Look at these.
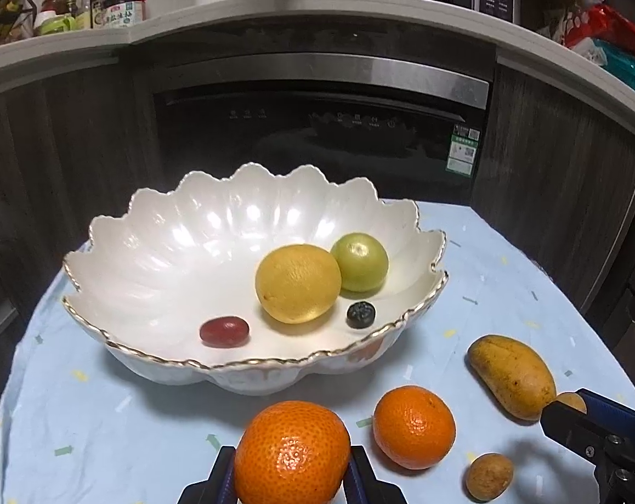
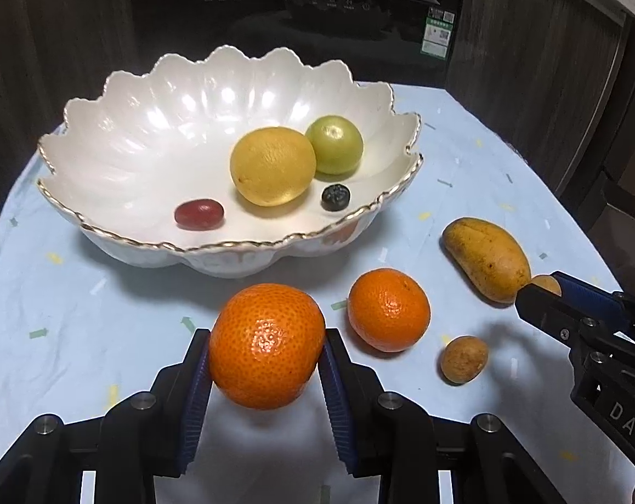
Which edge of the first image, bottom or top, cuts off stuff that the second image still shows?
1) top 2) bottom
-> 2)
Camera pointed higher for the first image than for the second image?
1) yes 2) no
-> 1)
